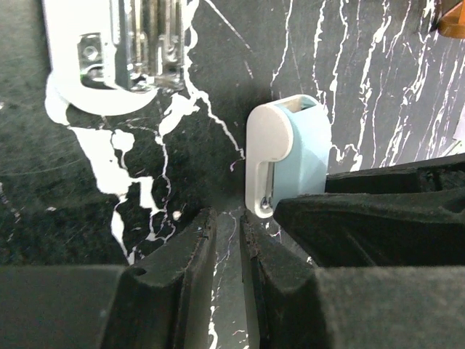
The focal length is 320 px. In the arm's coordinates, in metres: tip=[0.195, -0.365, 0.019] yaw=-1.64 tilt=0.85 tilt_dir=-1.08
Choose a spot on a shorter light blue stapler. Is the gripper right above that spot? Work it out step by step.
Shorter light blue stapler: pixel (289, 126)
Spot straight below the gripper: (216, 209)
Error right in the picture ≈ 0.018 m
Error up in the picture ≈ 0.043 m
Picture right, in the arm's axes = (cos(yaw), sin(yaw)) = (cos(-1.64), sin(-1.64)) = (-0.069, -0.998)
Picture up, in the arm's axes = (-sin(yaw), cos(yaw)) = (0.998, -0.069)
Move = error right * picture right + error up * picture up = 0.018 * (-0.069, -0.998) + 0.043 * (0.998, -0.069) = (0.042, -0.021) m
Target = tip + move = (0.195, -0.365) + (0.042, -0.021) = (0.237, -0.386) m
Distance to move = sqrt(0.042^2 + (-0.021)^2) = 0.047 m
Lined up (within 0.02 m)? 0.047 >= 0.02, so no
